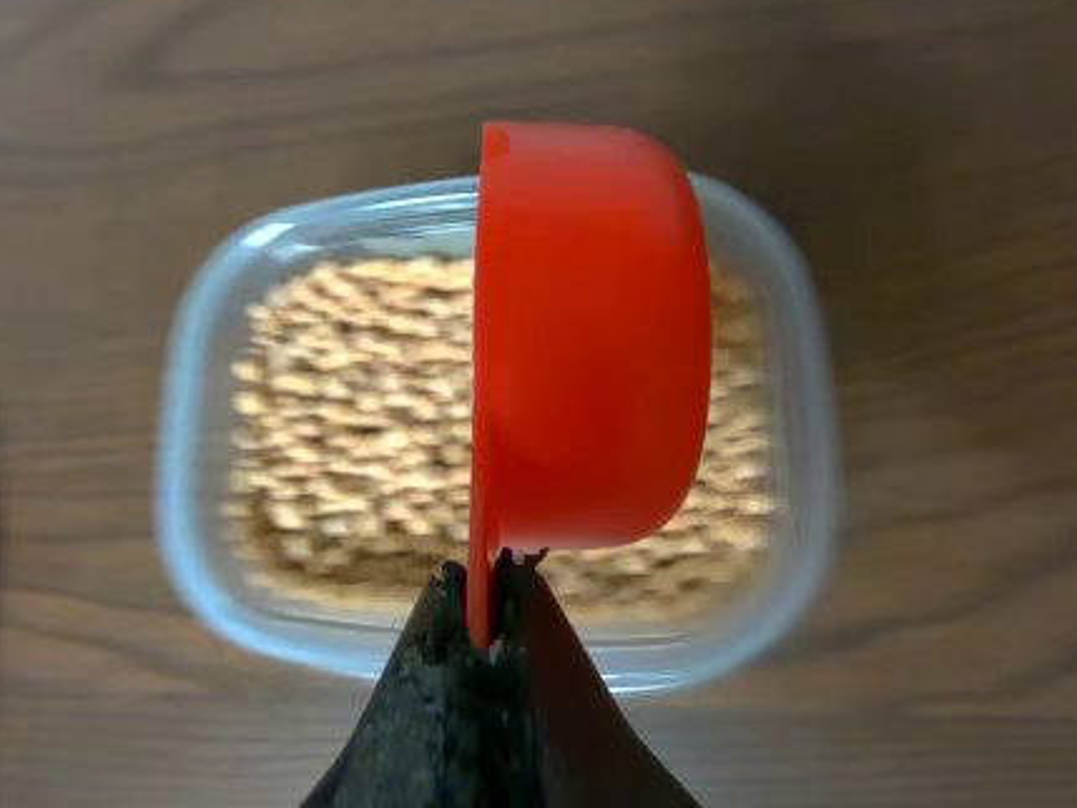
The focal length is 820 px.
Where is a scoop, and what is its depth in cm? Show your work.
Position in the image: (588, 232)
Endpoints: (475, 384), (705, 389)
Size in the image = √((705 - 475)² + (389 - 384)²) = 230 px
Real size ≈ 2.7 cm
Distance = focal length · real size / size in the image = 820 · 2.7 / 230 = 9.6 cm
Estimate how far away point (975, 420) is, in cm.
22.2
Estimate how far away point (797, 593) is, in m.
0.162
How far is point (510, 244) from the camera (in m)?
0.094
